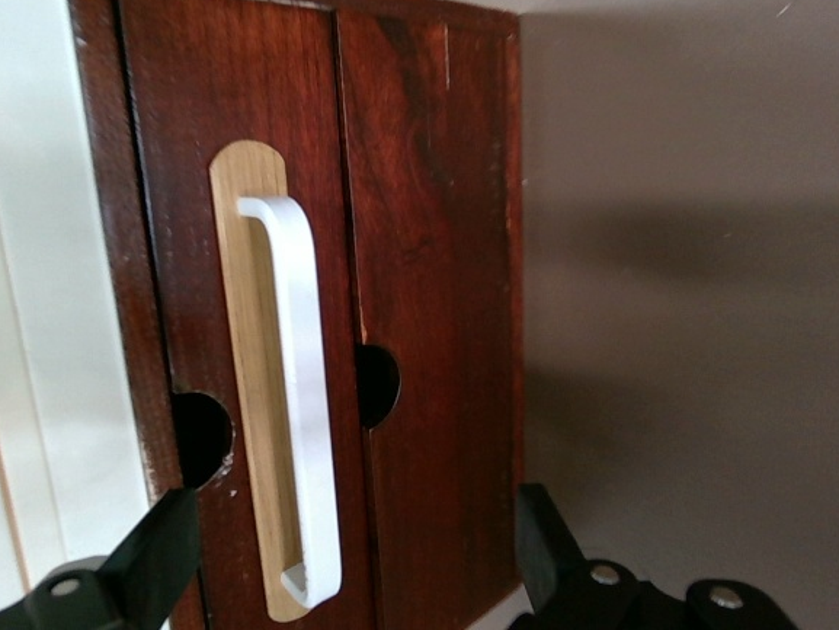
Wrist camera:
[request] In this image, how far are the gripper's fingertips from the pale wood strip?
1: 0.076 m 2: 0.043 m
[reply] 1
